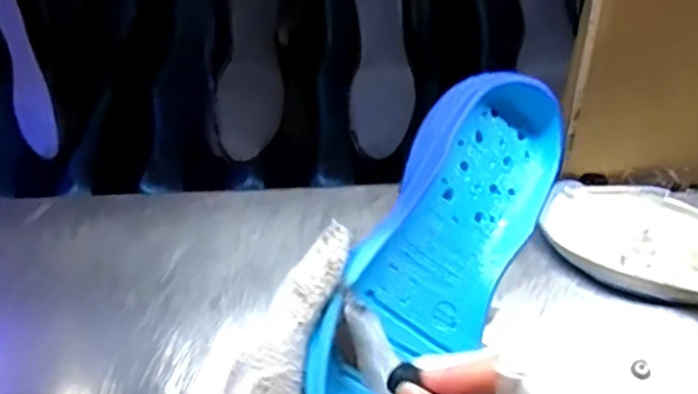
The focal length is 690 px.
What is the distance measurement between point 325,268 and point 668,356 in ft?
1.244

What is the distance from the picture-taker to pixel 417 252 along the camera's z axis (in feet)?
1.192

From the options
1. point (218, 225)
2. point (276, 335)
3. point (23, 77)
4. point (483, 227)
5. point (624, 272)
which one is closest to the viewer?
point (276, 335)

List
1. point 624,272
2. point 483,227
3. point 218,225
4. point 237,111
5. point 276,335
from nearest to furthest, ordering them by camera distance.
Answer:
point 276,335, point 483,227, point 624,272, point 218,225, point 237,111

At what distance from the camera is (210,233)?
686 mm

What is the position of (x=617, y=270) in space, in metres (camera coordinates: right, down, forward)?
(0.238, 0.065, 0.595)

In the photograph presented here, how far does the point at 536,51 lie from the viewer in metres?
0.800

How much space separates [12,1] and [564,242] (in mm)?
716

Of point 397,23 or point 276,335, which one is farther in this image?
point 397,23

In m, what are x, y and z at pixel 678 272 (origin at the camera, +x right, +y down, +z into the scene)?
(0.291, 0.066, 0.589)

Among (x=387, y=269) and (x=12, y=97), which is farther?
(x=12, y=97)

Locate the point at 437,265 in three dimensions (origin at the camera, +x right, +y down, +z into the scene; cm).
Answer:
(4.7, 3.7, 36.6)

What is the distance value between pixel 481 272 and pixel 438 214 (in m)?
0.039

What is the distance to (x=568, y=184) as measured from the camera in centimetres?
65.6

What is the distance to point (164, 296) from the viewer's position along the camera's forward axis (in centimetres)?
65.5

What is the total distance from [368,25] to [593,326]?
0.424m

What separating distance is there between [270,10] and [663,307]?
1.814ft

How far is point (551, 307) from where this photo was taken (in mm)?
610

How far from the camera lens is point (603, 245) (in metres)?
0.611

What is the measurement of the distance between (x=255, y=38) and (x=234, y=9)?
40 millimetres

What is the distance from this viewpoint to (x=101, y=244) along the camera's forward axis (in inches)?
27.36

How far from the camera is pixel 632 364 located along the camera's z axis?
0.568 m

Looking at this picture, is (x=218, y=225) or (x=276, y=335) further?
(x=218, y=225)
